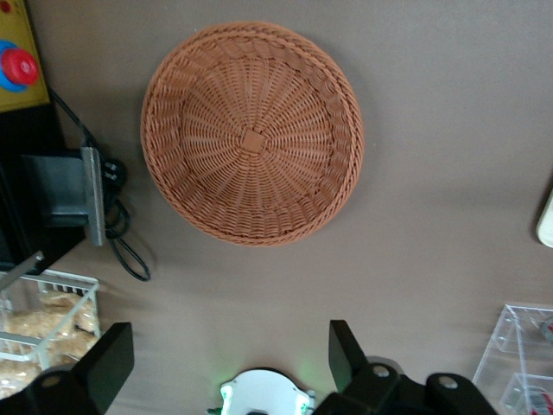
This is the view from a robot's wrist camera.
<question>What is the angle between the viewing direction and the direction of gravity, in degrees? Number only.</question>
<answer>26</answer>
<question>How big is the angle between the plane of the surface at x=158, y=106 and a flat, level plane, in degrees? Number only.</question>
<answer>59</answer>
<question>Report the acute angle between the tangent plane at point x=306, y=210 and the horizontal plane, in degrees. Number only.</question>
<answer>57</answer>
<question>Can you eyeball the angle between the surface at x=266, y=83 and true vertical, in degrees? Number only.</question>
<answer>89</answer>
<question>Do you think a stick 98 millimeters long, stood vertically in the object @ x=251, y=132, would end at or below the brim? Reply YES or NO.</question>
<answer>NO</answer>
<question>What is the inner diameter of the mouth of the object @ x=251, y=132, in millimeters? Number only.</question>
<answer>276</answer>
